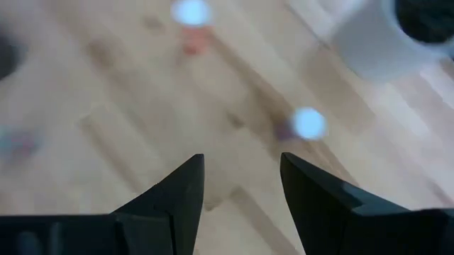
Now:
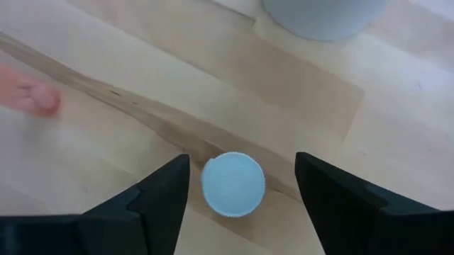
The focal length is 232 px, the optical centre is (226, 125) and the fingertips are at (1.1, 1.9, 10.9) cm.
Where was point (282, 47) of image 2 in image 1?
[340, 74]
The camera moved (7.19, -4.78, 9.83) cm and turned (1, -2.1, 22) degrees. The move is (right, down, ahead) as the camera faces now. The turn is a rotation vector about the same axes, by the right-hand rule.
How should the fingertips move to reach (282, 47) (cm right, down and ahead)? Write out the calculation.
Same point in image 1: (340, 74)
Lens distortion: small
With the camera's turn undone = (340, 74) rotated by (-1, 2.1, -22) degrees = (323, 36)
Disparity in x = 323 - 282 = 41 px
Pixels from centre = 323 - 226 = 97 px
Depth = (focal length * move right - pixels from centre * move ahead) / disparity = (232 * 7.19 - 97 * 9.83) / 41 = (1668.08 - 953.51) / 41 = 714.57 / 41 = 17.4 cm
Right of the camera = (x - centre x) * depth / focal length = (282 - 226) * 17.4 / 232 = 4.2 cm
Down from the camera = (y - centre y) * depth / focal length = (47 - 125) * 17.4 / 232 = -5.8 cm
From the fingertips = (right, down, depth) - fingertips = (4.2, -5.8, 17.4) - (1.1, 1.9, 10.9) = (3.1, -7.7, 6.5) cm
If I closed now, would that point be between the fingertips? no
